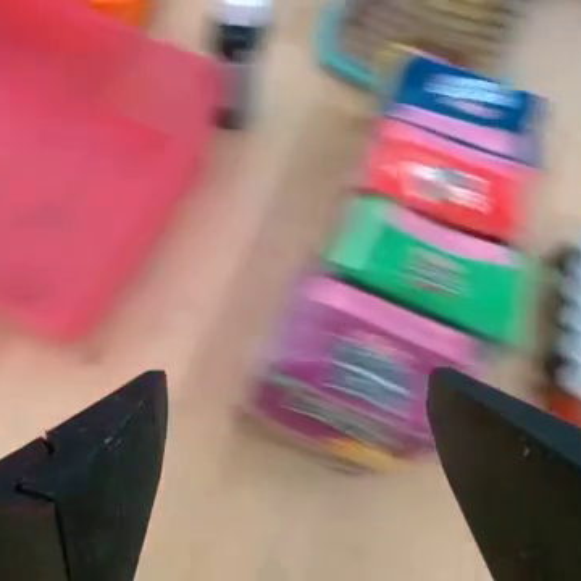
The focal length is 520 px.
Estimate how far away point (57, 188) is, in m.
0.337
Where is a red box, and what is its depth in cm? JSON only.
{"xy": [447, 178], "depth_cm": 21.6}
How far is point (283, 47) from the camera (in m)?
0.415
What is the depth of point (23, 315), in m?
0.295
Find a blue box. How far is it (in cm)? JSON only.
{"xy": [465, 97], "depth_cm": 24.0}
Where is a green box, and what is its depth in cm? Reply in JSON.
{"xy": [431, 265], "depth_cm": 20.0}
